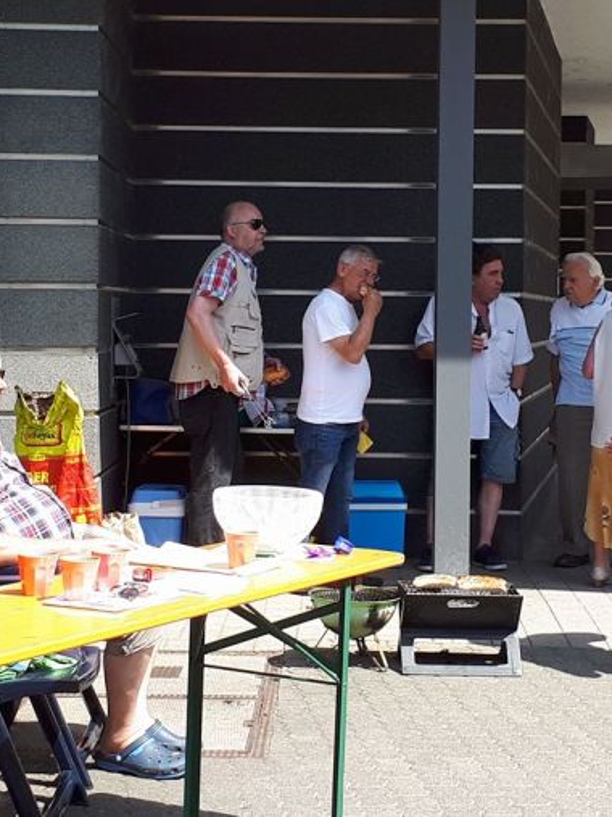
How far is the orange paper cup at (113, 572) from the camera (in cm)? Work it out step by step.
Endpoints: (109, 547), (109, 591)
True size ≈ 10.1 cm
Size in pixels = 591 - 547 = 44 px
Focal length ≈ 1800 px
Depth = focal length × true size / size in pixels = 1800 × 10.1 / 44 = 413.2 cm
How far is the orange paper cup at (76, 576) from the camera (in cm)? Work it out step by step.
Endpoints: (79, 553), (79, 598)
True size ≈ 10.2 cm
Size in pixels = 598 - 553 = 45 px
Depth = focal length × true size / size in pixels = 1800 × 10.2 / 45 = 408.0 cm
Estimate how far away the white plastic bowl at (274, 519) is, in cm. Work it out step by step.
Endpoints: (213, 510), (320, 515)
True size ≈ 28.9 cm
Size in pixels = √((320 - 213)² + (515 - 510)²) = 107 px
Depth = focal length × true size / size in pixels = 1800 × 28.9 / 107 = 486.2 cm
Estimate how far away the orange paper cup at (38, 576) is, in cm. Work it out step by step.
Endpoints: (38, 553), (38, 599)
True size ≈ 10.5 cm
Size in pixels = 599 - 553 = 46 px
Depth = focal length × true size / size in pixels = 1800 × 10.5 / 46 = 410.9 cm
